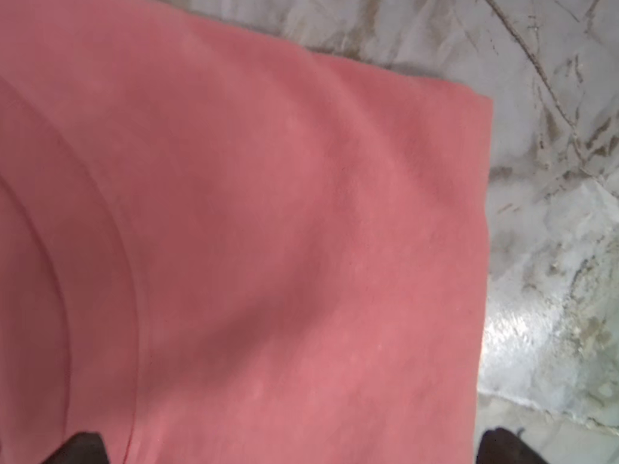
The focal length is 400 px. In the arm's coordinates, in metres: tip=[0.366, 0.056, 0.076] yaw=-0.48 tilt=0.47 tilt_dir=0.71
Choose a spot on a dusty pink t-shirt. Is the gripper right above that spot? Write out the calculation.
Dusty pink t-shirt: pixel (82, 211)
Going straight down, the gripper lands at: (274, 374)
Error right in the picture: about -0.059 m
Error up in the picture: about 0.053 m
Picture right, in the arm's axes = (cos(yaw), sin(yaw)) = (cos(-0.48), sin(-0.48)) = (0.887, -0.462)
Picture up, in the arm's axes = (-sin(yaw), cos(yaw)) = (0.462, 0.887)
Move = error right * picture right + error up * picture up = -0.059 * (0.887, -0.462) + 0.053 * (0.462, 0.887) = (-0.028, 0.074) m
Target = tip + move = (0.366, 0.056) + (-0.028, 0.074) = (0.338, 0.130) m
Distance to move = sqrt((-0.028)^2 + 0.074^2) = 0.079 m
Lined up (within 0.02 m)? 0.079 >= 0.02, so no
